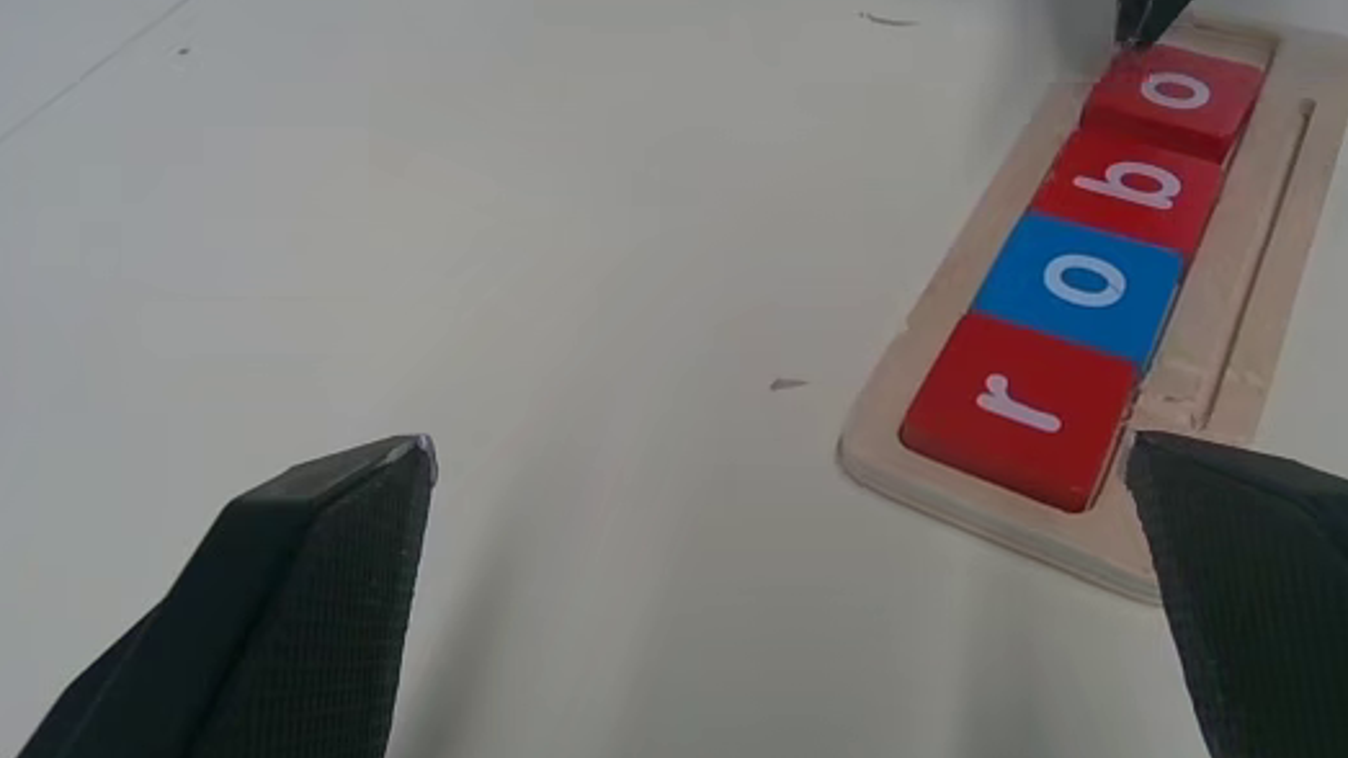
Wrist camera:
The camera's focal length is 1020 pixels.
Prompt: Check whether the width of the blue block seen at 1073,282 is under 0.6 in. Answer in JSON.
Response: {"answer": false}

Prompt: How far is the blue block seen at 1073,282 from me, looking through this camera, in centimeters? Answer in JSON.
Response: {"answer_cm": 18.6}

